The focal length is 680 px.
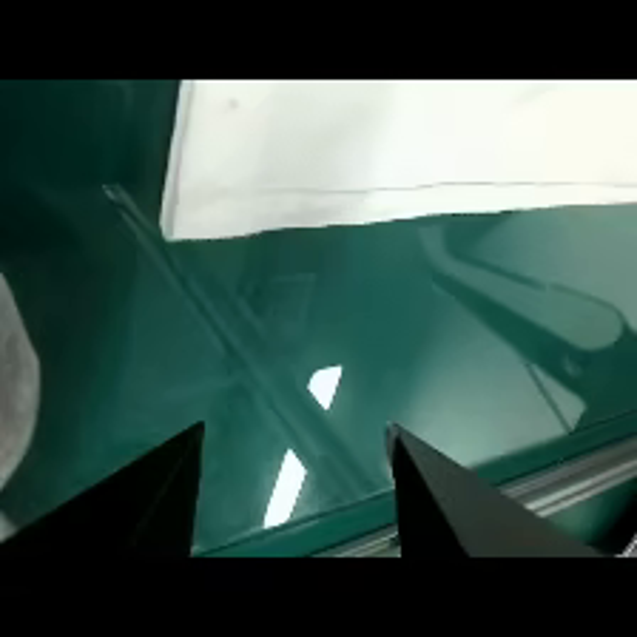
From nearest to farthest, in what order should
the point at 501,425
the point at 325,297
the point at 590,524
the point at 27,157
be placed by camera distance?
the point at 27,157
the point at 325,297
the point at 501,425
the point at 590,524

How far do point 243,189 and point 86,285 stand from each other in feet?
0.17

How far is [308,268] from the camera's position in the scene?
0.23 meters

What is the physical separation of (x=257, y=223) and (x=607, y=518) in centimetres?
47.2

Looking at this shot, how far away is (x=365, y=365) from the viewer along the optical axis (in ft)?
0.91

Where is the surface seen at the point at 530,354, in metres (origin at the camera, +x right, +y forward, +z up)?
(0.117, 0.342, -0.012)

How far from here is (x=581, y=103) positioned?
0.25 metres

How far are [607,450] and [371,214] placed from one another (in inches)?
12.50

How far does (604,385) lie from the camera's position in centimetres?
41.0

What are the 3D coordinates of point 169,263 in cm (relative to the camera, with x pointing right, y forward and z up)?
(-3.7, 20.0, 2.0)

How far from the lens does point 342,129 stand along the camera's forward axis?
0.20m

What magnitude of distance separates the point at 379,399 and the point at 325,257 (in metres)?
0.09

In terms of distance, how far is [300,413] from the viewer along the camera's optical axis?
0.27 meters

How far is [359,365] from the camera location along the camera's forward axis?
0.901 feet

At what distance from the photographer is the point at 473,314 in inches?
11.63

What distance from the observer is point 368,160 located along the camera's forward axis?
8.49 inches

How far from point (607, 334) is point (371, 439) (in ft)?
0.52

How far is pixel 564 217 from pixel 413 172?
96 millimetres

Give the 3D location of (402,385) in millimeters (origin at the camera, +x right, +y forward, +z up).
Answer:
(46, 299, -24)

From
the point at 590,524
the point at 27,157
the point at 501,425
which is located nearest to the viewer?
the point at 27,157

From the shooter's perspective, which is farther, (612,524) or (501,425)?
(612,524)

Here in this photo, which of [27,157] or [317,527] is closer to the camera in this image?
[27,157]
